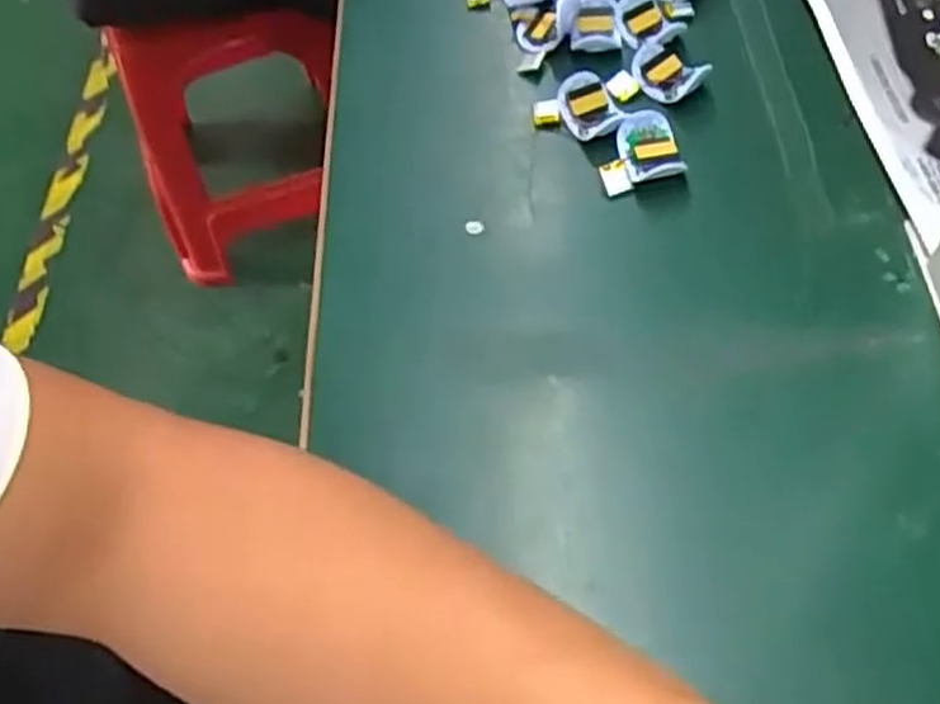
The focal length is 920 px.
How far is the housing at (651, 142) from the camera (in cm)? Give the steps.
Edge pixels: (634, 112), (659, 179)
Real span ≈ 3.8 cm
Span in pixels = √((659 − 634)² + (179 − 112)²) = 72 px
Distance from the camera = focal length × real span ÷ span in pixels = 920 × 3.8 ÷ 72 = 48.6 cm
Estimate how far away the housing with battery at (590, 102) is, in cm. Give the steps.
Edge pixels: (567, 78), (607, 135)
Real span ≈ 3.9 cm
Span in pixels = √((607 − 567)² + (135 − 78)²) = 70 px
Distance from the camera = focal length × real span ÷ span in pixels = 920 × 3.9 ÷ 70 = 51.3 cm
